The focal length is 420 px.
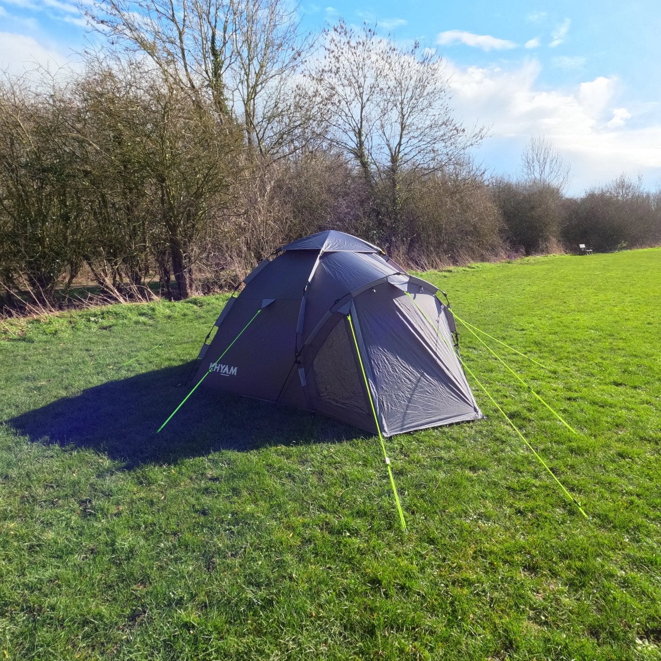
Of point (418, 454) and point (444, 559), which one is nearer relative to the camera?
point (444, 559)

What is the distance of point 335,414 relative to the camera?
13.7ft

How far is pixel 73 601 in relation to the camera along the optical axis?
2225mm

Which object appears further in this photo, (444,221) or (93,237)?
(444,221)

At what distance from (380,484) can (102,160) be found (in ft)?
31.4

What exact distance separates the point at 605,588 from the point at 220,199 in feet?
35.8

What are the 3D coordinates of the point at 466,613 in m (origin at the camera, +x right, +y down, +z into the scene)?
(0.71, 1.46, 2.16)

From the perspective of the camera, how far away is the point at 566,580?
7.72ft

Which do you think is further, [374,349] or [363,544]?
[374,349]

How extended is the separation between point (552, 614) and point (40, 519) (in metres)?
3.22

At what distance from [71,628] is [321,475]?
1.80 metres

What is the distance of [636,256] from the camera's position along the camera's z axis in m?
22.9

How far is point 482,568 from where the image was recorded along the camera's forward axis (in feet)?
7.99

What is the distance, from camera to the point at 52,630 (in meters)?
2.08

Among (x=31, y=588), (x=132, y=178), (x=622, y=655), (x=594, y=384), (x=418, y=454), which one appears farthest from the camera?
(x=132, y=178)

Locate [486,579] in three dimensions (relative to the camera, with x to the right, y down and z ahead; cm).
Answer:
(88, 141, 236)

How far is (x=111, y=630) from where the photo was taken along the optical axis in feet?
6.79

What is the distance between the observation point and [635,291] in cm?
1100

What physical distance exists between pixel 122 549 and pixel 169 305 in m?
7.56

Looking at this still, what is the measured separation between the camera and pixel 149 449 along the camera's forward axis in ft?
12.3

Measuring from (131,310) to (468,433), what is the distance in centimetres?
742

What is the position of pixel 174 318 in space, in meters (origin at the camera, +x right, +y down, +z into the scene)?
(-3.26, -0.24, 8.73)

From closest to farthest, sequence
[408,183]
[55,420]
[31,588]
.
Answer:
[31,588]
[55,420]
[408,183]
